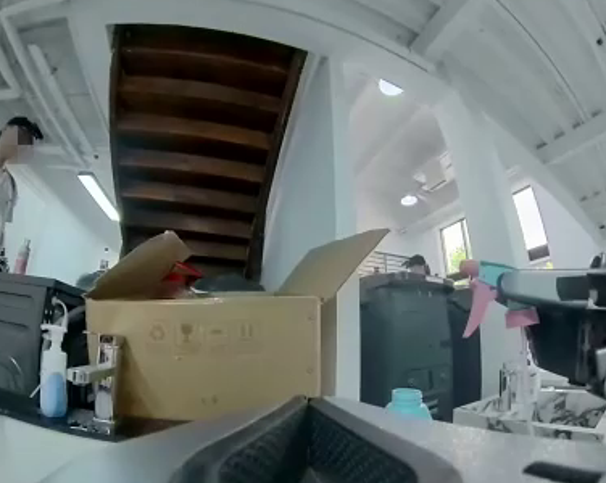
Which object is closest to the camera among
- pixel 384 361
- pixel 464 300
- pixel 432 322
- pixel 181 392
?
pixel 181 392

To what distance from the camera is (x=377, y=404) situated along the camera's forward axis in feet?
2.759

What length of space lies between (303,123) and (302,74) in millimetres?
359

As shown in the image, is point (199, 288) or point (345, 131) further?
point (199, 288)

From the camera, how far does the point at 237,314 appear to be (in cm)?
46.7

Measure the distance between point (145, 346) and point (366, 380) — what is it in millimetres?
897

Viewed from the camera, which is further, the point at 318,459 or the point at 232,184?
the point at 232,184

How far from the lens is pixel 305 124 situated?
1556 millimetres

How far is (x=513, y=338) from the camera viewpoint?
0.856m

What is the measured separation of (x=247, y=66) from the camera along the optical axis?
146.0 cm

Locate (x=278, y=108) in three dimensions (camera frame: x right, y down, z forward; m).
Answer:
(-0.175, -0.956, 1.672)

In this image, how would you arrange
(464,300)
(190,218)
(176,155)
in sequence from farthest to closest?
(190,218) → (176,155) → (464,300)

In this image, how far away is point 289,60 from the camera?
1.548 m

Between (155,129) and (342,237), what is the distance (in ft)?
5.184

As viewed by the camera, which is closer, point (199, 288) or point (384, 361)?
point (384, 361)

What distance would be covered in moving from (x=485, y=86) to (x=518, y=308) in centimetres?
232.3

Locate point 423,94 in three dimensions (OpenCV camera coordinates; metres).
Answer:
(0.848, -1.086, 1.563)

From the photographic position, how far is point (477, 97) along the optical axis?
1611mm

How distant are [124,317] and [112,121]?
1.741 m

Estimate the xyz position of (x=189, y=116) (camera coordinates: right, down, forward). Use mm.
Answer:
(-830, -949, 1662)

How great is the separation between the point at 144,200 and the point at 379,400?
2.190 meters

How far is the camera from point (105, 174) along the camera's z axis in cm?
233.5

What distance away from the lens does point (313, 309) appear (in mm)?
515
